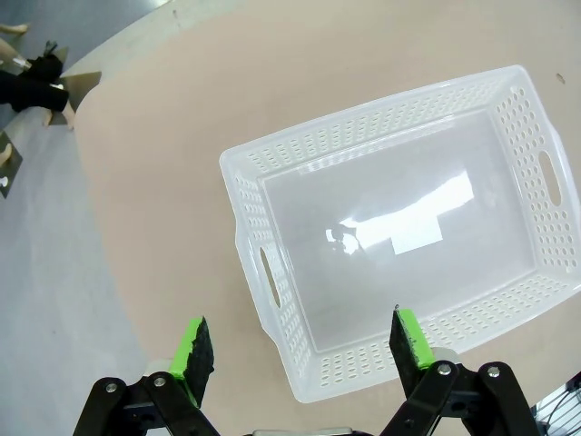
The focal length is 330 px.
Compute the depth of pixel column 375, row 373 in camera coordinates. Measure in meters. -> ~0.239 meters
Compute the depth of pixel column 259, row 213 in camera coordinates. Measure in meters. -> ~0.294 meters
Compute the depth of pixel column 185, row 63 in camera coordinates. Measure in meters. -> ~0.337 meters
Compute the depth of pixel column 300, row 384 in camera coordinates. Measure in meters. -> ~0.243 meters
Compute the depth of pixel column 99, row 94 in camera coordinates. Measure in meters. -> ~0.353 meters
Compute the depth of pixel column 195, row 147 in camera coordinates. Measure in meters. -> ~0.333 meters
